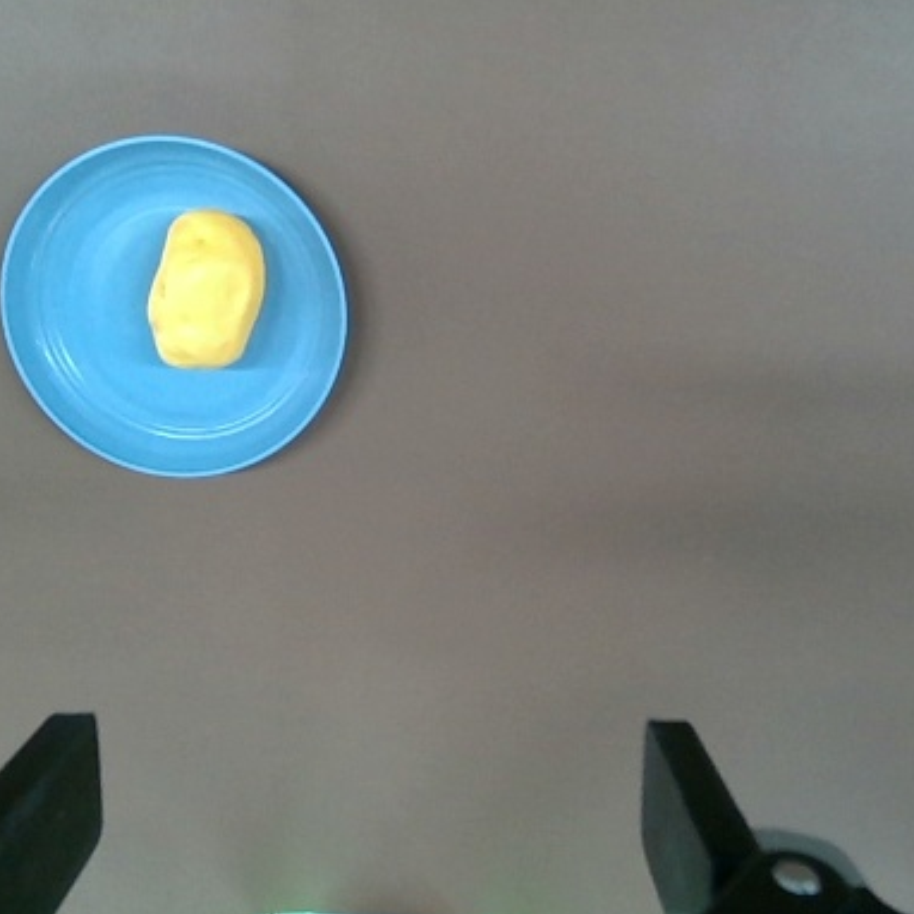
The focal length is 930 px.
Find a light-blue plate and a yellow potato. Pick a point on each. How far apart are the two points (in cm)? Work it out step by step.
Light-blue plate: at (87, 240), depth ≈ 53.6 cm
Yellow potato: at (209, 283), depth ≈ 49.7 cm
Difference in the image plane ≈ 8.7 cm
Depth difference = 53.6 − 49.7 = 3.9 cm
Distance = √(difference in the image plane² + depth difference²) = √(8.7² + 3.9²) = 9.5 cm
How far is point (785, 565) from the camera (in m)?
0.59
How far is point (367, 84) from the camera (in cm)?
51.9
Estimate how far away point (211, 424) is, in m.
0.57
